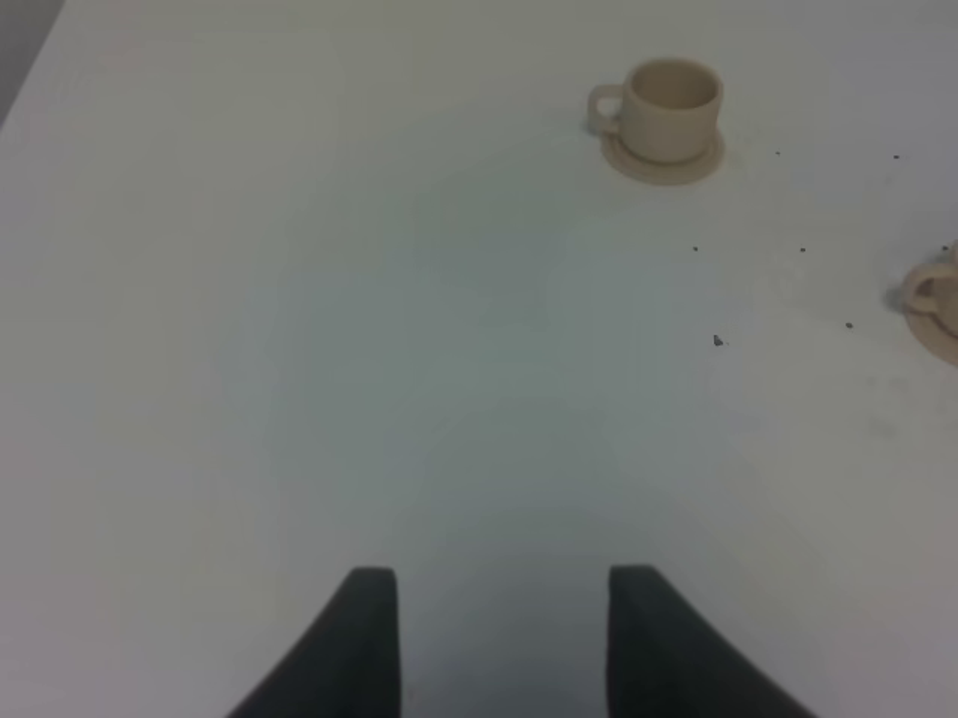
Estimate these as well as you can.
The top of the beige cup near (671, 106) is 4.3 cm above the work surface.
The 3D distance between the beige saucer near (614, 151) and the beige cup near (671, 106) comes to 4.3 cm.
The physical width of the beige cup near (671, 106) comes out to 5.8 cm.
